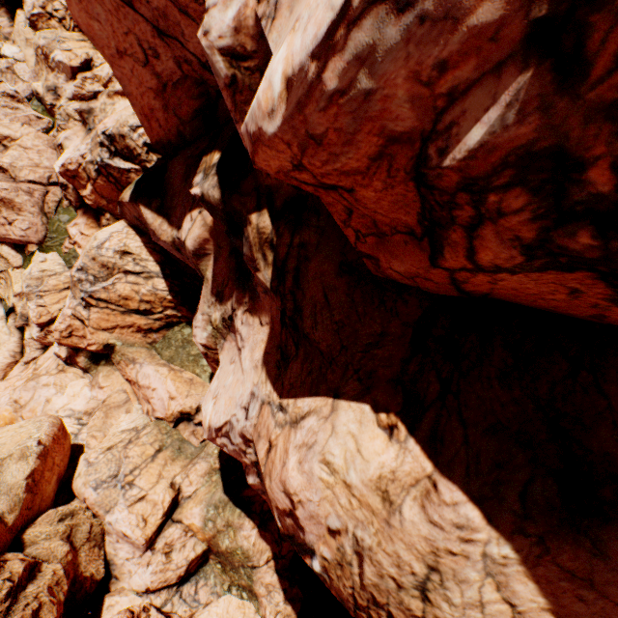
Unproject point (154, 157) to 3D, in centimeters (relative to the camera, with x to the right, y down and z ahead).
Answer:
(-1380, -1346, 2752)

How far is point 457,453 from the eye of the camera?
715cm

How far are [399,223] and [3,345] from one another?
4287 centimetres

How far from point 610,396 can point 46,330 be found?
40.8 metres

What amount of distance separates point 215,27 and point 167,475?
25.5 m

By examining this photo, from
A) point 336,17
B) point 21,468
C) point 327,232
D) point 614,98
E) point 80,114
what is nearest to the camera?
point 614,98

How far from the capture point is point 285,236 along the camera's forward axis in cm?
1226

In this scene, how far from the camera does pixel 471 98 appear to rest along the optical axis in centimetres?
434

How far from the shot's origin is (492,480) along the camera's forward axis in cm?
670

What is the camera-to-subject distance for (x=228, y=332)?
1870 centimetres

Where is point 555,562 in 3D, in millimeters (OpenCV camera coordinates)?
(4953, 5089, 6203)

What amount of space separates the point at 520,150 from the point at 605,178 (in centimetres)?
101

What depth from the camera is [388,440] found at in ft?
27.1

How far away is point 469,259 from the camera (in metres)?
6.13

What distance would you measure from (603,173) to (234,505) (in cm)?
2526

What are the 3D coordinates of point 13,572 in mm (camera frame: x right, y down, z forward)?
(-13956, 12408, 14570)

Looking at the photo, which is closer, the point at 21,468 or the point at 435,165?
the point at 435,165

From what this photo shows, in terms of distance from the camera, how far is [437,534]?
6906mm

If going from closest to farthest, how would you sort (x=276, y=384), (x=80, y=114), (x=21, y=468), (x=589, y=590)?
(x=589, y=590)
(x=276, y=384)
(x=21, y=468)
(x=80, y=114)

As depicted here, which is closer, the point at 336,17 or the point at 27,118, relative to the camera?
the point at 336,17

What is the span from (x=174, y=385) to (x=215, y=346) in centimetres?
840

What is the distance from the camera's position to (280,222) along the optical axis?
12.3m

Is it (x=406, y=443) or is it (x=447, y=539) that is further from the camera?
(x=406, y=443)
